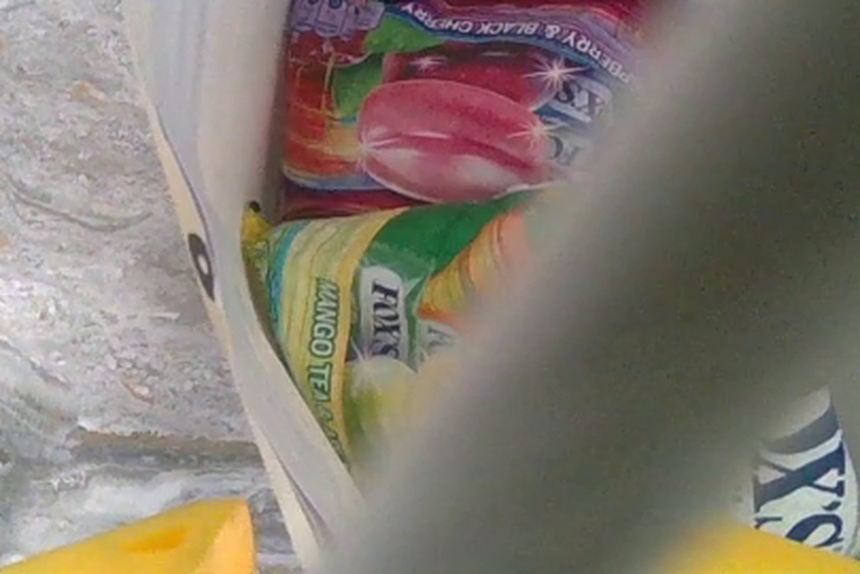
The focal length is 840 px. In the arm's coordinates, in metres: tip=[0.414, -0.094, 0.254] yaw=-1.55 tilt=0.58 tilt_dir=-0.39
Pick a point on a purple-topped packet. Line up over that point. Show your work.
Purple-topped packet: at (457, 98)
Going straight down, the gripper lands at: (262, 368)
Error right in the image ≈ 0.040 m
Error up in the image ≈ 0.077 m
Image right, in the arm's axes = (cos(yaw), sin(yaw)) = (cos(-1.55), sin(-1.55)) = (0.021, -1.000)
Image up, in the arm's axes = (-sin(yaw), cos(yaw)) = (1.000, 0.021)
Move = error right × image right + error up × image up = 0.040 × (0.021, -1.000) + 0.077 × (1.000, 0.021) = (0.078, -0.038) m
New position = tip + move = (0.414, -0.094) + (0.078, -0.038) = (0.492, -0.132) m
Distance to move = √(0.078² + (-0.038)²) = 0.087 m
Lined up before moving (within 0.02 m)? 0.087 ≥ 0.02, so no
